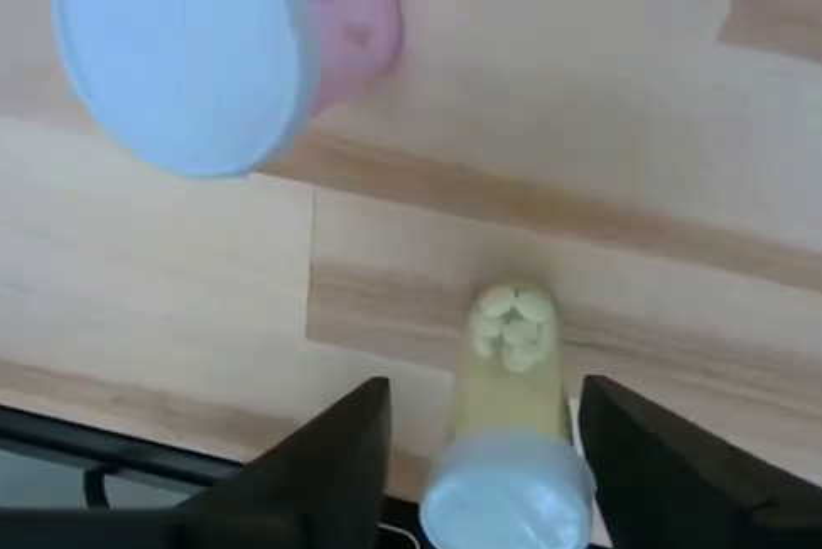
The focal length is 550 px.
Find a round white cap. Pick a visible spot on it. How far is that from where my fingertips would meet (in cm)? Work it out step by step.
Where the fingertips would meet: pixel (490, 402), depth ~ 10.9 cm
Round white cap: pixel (194, 70), depth ~ 5.3 cm
Ahead = object depth - fingertip depth = 5.3 - 10.9 = -5.6 cm
Right of the fingertips ~ -3.4 cm
Down from the fingertips ~ -4.2 cm
Straight-line distance = sqrt(ahead**2 + right**2 + down**2) = sqrt((-5.6)**2 + (-3.4)**2 + (-4.2)**2) = 7.8 cm
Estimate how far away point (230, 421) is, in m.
0.156
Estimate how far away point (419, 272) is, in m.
0.123
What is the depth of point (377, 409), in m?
0.090
